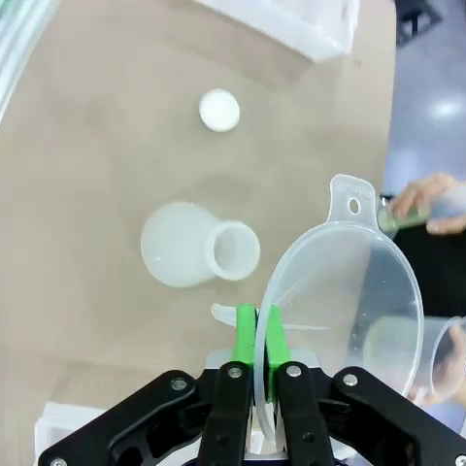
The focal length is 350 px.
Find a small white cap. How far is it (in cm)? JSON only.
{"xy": [218, 107], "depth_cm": 44.9}
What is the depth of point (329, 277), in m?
0.169
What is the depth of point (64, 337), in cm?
36.9
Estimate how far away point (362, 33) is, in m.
0.586
